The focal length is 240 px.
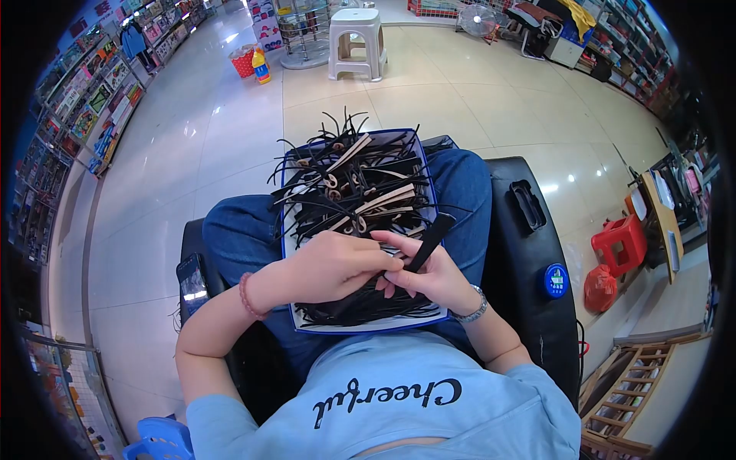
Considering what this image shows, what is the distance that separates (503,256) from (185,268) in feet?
2.217

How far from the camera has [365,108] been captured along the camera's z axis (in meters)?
1.258

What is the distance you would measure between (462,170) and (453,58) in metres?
1.899

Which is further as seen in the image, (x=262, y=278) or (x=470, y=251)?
(x=470, y=251)

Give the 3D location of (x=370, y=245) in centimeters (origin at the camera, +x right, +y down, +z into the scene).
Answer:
(0.3, 1.4, 24.9)

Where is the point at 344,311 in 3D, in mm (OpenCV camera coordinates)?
(-42, 140, 400)

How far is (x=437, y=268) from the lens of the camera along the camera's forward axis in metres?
0.260

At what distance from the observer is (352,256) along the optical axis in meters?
0.227

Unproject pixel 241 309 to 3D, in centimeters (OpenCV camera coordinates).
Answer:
(-14.1, 8.6, 22.6)

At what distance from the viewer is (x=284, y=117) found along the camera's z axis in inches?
49.30

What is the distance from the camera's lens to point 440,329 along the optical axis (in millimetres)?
409

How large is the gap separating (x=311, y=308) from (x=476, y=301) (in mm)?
274

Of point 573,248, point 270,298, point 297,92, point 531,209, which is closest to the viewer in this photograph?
point 270,298

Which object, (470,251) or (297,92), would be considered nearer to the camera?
(470,251)

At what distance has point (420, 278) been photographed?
260 millimetres

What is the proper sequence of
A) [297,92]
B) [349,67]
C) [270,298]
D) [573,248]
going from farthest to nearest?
1. [297,92]
2. [349,67]
3. [573,248]
4. [270,298]

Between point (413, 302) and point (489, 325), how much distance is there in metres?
0.149

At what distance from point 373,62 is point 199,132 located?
1301 mm

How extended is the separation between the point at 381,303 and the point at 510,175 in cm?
39.9

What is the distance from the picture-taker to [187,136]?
1.260 metres

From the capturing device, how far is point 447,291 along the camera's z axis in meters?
0.254

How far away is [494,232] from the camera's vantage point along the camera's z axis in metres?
0.441

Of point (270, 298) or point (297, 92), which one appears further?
point (297, 92)
